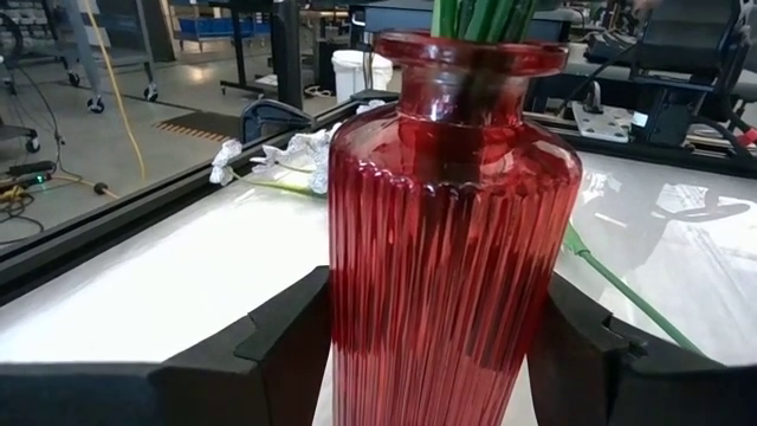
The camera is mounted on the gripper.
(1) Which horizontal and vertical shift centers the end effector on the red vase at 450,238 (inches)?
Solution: right: 0.1 inches and up: 1.1 inches
